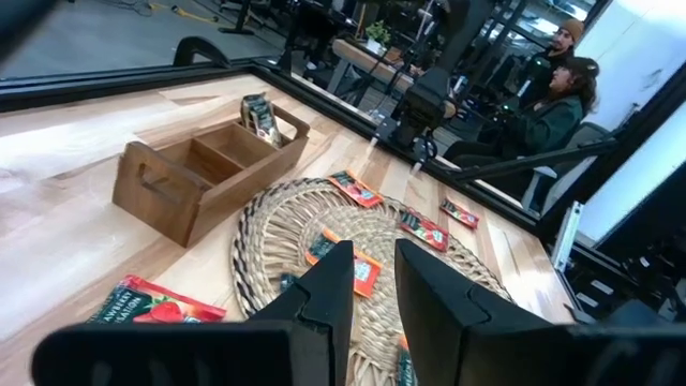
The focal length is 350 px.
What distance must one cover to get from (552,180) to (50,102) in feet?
2.884

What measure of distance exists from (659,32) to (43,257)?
4428mm

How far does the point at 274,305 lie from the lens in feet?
0.219

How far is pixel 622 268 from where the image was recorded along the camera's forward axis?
774mm

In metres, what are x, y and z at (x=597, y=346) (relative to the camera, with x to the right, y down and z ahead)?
(0.026, 0.016, 0.035)

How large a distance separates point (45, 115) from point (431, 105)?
577 millimetres

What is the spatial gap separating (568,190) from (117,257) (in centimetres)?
78.9

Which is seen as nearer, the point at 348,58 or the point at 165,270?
the point at 165,270

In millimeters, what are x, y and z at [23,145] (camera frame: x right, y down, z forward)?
(-282, -44, 301)

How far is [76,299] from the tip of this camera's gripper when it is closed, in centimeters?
21.8

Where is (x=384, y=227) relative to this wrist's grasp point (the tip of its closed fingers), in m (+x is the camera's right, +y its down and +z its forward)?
(0.041, 0.023, 0.351)

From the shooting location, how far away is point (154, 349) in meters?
0.035

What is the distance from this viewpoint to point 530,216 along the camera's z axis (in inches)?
30.65

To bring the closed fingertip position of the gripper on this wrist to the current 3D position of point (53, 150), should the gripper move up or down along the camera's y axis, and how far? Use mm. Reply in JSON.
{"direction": "up", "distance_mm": 60}

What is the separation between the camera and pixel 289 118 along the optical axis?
0.470m

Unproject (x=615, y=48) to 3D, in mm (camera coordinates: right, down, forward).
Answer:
(2560, -1391, 3254)

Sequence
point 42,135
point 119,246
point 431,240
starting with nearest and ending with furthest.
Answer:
point 119,246 → point 42,135 → point 431,240

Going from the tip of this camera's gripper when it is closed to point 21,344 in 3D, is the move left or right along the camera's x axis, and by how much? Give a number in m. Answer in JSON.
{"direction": "left", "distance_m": 0.188}

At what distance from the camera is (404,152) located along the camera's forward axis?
0.724 metres

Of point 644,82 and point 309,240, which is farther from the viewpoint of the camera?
point 644,82

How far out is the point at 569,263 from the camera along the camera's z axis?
29.37 inches

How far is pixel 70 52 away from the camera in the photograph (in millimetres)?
2191

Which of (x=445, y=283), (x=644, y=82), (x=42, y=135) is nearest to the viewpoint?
(x=445, y=283)

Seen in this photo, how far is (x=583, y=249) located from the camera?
0.764m

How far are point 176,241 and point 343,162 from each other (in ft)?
1.109

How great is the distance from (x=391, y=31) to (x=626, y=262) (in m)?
1.754
